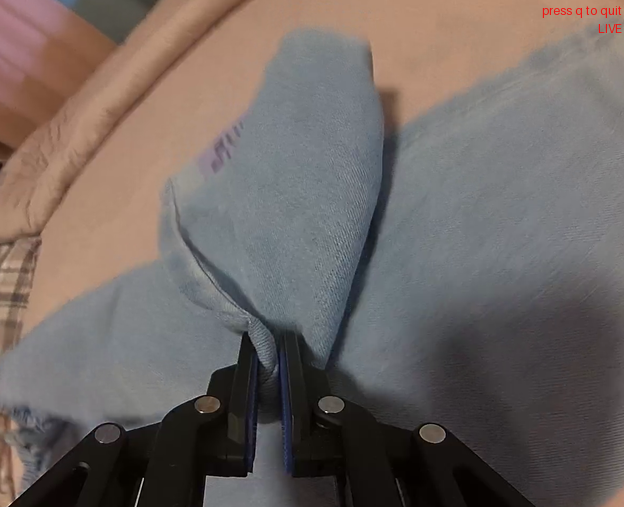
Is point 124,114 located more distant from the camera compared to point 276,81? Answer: yes
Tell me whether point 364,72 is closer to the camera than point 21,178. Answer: yes
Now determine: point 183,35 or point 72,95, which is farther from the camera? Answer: point 72,95
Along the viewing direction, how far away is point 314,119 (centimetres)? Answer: 14.1 centimetres
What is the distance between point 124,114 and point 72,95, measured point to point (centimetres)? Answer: 88.1 centimetres
